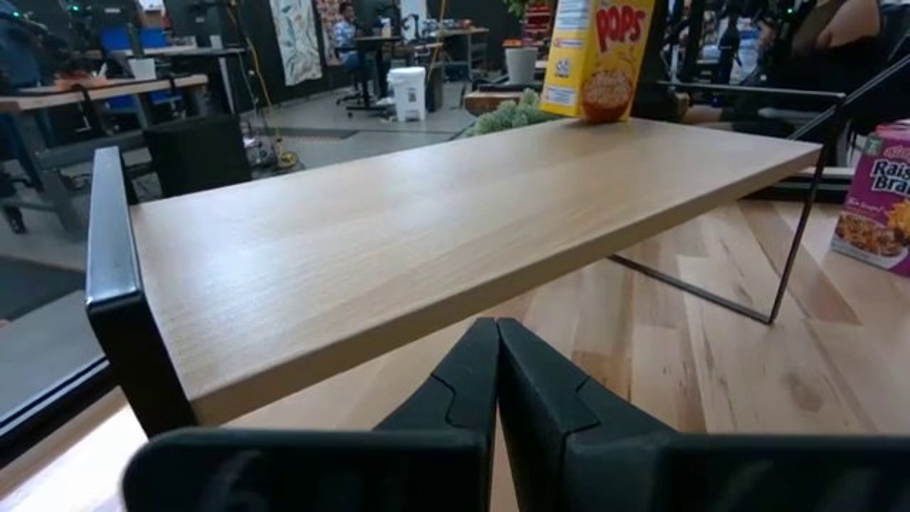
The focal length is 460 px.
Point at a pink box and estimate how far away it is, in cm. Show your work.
Pixel: (873, 222)
Edges: (870, 134), (870, 263)
Apparent size = 263 − 134 = 129 px
Physical size ≈ 12.6 cm
Depth = focal length × physical size / apparent size = 460 × 12.6 / 129 = 44.9 cm
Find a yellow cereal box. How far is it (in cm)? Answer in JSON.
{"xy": [602, 26], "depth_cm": 34.1}
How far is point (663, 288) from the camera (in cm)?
43.6
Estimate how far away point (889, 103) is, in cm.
153.7
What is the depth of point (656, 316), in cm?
39.4
